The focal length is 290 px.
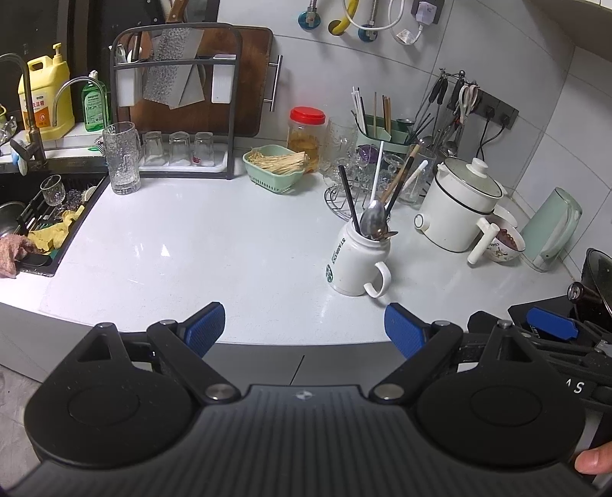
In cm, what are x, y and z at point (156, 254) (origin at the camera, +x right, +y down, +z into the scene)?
(-26.4, 2.4, 46.4)

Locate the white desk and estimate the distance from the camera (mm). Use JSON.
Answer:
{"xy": [199, 245], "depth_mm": 503}

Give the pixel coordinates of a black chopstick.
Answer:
(349, 200)

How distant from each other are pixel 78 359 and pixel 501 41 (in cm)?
108.5

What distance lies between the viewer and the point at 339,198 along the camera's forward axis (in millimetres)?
700

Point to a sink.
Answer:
(34, 214)

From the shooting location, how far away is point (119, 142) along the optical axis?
48.8cm

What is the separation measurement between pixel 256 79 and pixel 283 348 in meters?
0.603

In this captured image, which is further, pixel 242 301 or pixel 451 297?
pixel 451 297

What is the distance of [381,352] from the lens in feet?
1.440

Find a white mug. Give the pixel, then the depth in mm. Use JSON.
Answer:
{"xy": [355, 264], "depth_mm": 437}

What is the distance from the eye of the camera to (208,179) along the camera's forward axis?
665 mm

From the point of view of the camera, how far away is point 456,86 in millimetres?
600

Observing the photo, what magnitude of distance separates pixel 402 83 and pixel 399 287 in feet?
1.872

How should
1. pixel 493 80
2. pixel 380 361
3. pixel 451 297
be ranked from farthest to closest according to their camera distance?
1. pixel 493 80
2. pixel 451 297
3. pixel 380 361

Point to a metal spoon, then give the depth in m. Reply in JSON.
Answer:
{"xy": [372, 222], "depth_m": 0.409}

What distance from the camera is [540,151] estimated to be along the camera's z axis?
828 mm

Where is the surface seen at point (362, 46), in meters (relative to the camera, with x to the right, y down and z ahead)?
(0.150, -0.510, 0.619)

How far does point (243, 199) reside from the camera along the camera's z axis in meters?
0.629

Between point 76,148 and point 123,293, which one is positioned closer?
point 123,293

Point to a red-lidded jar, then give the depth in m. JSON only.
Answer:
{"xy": [306, 132], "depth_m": 0.690}

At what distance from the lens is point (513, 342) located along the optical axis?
0.263 feet

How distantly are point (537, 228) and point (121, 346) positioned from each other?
37.01 inches
